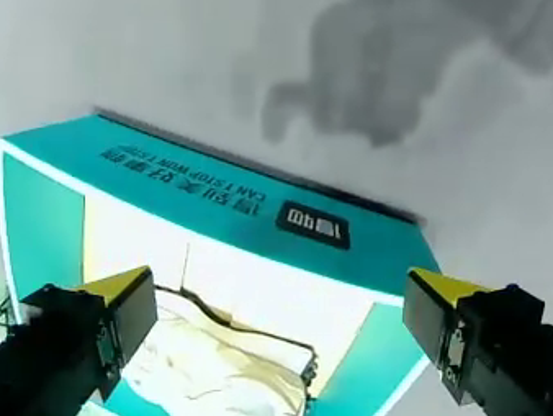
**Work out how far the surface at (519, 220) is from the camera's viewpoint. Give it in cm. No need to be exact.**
around 31 centimetres

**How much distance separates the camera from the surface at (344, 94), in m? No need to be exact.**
around 0.29 metres

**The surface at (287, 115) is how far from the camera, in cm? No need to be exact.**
around 31 centimetres

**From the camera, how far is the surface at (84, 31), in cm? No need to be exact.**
around 31 centimetres

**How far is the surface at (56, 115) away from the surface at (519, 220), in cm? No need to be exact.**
around 55 centimetres

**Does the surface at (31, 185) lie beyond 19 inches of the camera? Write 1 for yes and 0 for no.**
0

